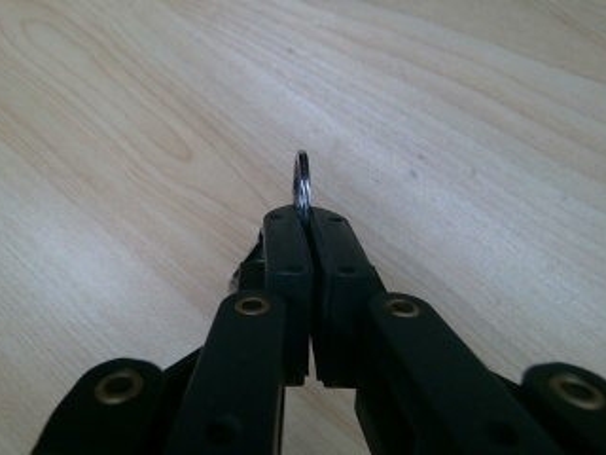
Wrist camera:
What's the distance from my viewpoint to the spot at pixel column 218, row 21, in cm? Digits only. 17.2
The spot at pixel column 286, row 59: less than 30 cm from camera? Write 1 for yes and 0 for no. 1
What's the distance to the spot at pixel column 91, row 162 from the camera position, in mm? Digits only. 160
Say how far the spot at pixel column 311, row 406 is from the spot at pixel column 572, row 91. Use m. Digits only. 0.153
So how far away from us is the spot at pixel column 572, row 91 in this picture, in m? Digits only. 0.166
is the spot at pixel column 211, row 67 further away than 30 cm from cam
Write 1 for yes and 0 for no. 0
